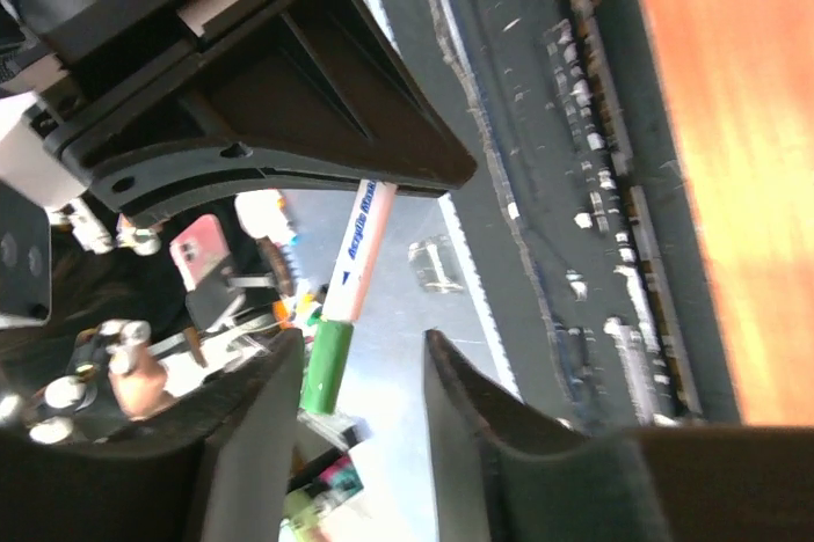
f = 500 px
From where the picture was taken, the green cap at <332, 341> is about 16.1 cm away.
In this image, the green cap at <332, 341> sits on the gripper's left.
